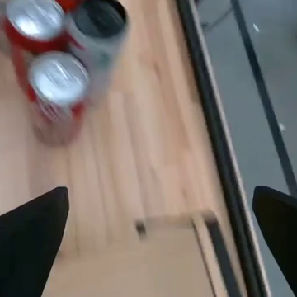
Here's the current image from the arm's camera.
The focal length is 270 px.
the can at (58, 100) side relative to gripper (left/right): left
fingertips to the can at (58, 100) along approach axis (centimeters): 15.7
Up/down (gripper camera) from the tool axis to the can at (58, 100): up
